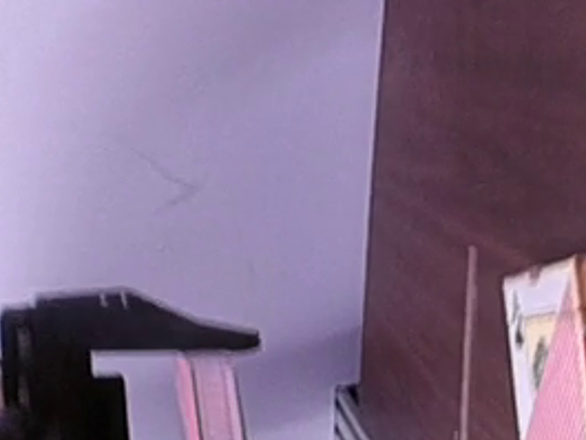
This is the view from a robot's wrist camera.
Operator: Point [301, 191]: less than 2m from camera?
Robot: Yes
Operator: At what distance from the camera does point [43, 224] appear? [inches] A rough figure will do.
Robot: The camera is 26in from point [43, 224].
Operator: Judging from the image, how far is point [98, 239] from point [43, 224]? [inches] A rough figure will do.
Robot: Close to 2in.
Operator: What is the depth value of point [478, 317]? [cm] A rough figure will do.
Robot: I'd estimate 43cm.
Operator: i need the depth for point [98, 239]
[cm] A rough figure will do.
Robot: That's 66cm.
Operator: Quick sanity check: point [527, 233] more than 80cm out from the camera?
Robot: No
